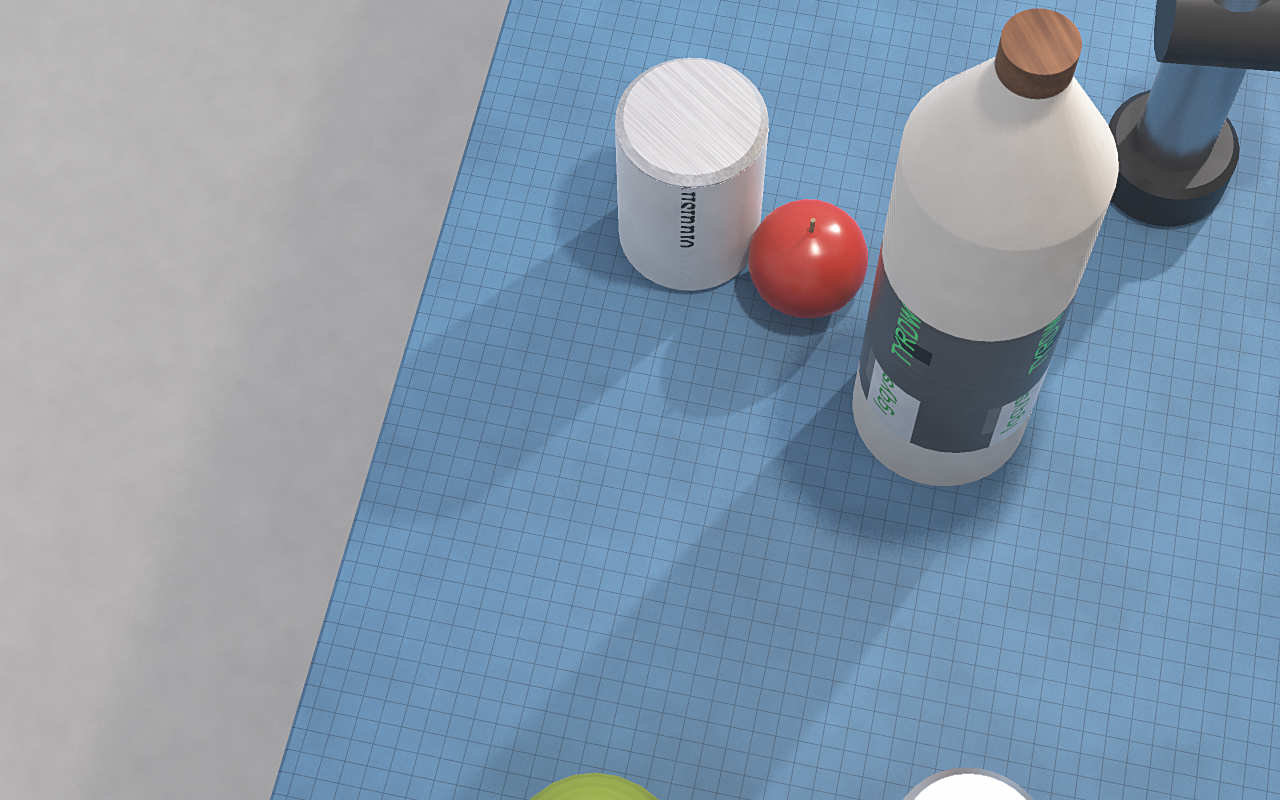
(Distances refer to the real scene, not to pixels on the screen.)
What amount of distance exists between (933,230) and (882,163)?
28.6 cm

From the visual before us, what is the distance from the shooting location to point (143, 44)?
2.301 m

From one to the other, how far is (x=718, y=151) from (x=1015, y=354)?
18.0cm

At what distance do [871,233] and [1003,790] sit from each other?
35.5 centimetres

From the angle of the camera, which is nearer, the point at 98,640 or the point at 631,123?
the point at 631,123

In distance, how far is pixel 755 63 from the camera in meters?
1.139

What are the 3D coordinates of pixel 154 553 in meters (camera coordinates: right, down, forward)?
(-0.478, 0.151, 2.034)

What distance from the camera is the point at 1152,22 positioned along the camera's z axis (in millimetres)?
1148

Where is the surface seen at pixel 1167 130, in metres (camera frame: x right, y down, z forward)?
(0.265, -0.135, 1.038)

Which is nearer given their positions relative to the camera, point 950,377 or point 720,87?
point 950,377

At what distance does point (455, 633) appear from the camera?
0.995 metres

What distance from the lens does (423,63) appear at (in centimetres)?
228.7

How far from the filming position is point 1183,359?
3.465ft

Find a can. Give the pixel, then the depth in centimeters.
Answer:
(690, 172), 97.9 centimeters

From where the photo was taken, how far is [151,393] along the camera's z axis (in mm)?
2111

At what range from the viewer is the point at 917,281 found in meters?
0.870

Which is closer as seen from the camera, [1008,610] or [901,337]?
[901,337]

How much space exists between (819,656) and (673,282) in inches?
8.28
